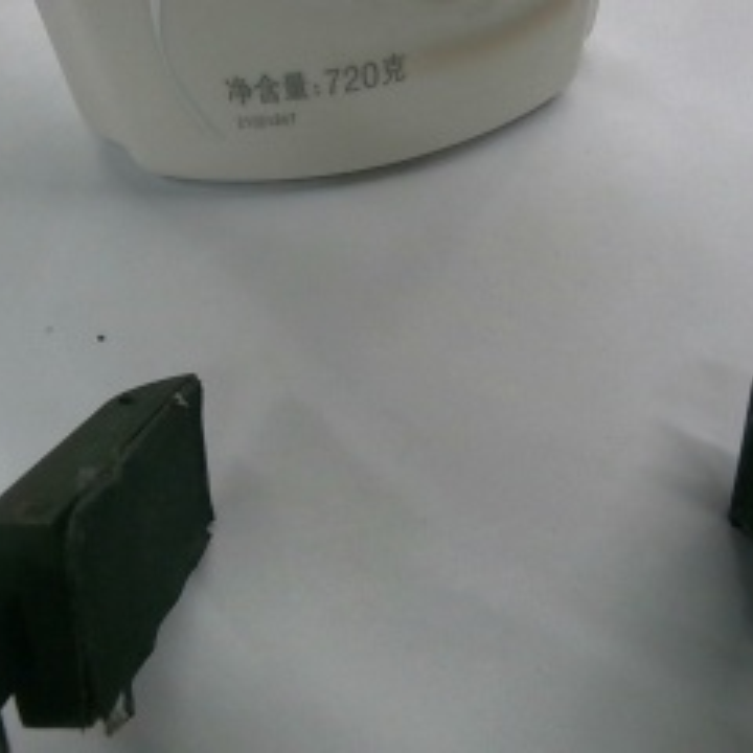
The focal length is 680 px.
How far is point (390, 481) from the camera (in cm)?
10.5
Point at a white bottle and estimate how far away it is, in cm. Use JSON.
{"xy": [246, 89], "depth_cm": 11.0}
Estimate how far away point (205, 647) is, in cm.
9.4
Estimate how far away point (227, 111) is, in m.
0.113
